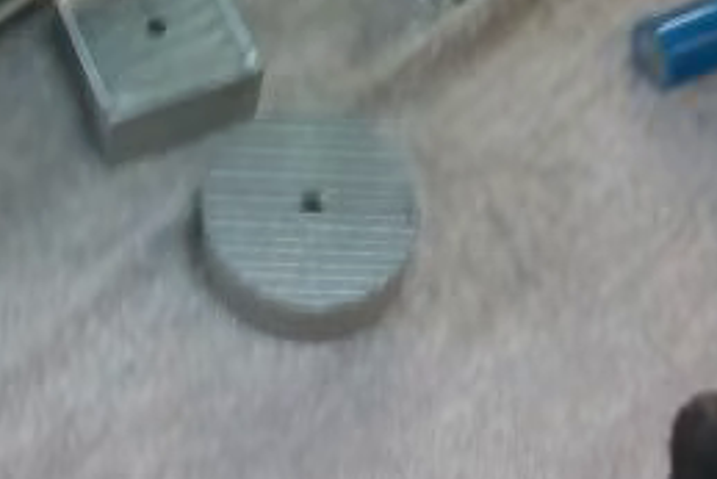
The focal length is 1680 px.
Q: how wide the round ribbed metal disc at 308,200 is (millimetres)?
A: Probably around 49 mm.
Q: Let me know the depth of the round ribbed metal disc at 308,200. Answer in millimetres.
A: Depth: 383 mm.
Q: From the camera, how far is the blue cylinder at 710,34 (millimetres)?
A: I'd say 416 mm.
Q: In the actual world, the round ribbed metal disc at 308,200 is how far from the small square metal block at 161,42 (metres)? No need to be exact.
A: Looks like 0.05 m.
